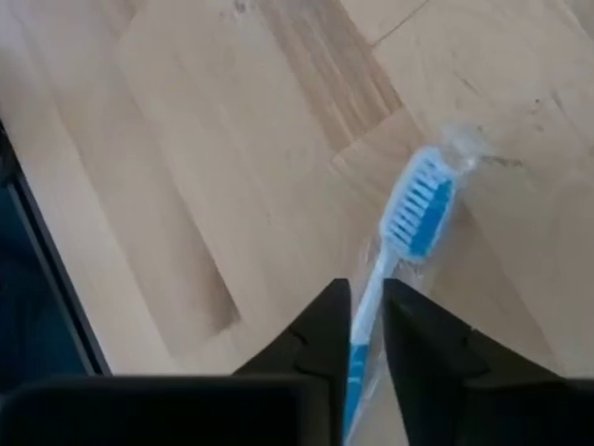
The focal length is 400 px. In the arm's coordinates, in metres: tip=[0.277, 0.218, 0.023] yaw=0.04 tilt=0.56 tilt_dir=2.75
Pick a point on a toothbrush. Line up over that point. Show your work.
Toothbrush: at (418, 206)
Going straight down, the gripper lands at: (390, 277)
Error right in the image ≈ 0.012 m
Error up in the image ≈ 0.024 m
Image right, in the arm's axes = (cos(yaw), sin(yaw)) = (cos(0.04), sin(0.04)) = (0.999, 0.040)
Image up, in the arm's axes = (-sin(yaw), cos(yaw)) = (-0.040, 0.999)
Move = error right · image right + error up · image up = 0.012 · (0.999, 0.040) + 0.024 · (-0.040, 0.999) = (0.011, 0.024) m
New position = tip + move = (0.277, 0.218) + (0.011, 0.024) = (0.288, 0.242) m
Distance to move = √(0.011² + 0.024²) = 0.026 m
Lined up before moving (within 0.02 m)? 0.026 ≥ 0.02, so no
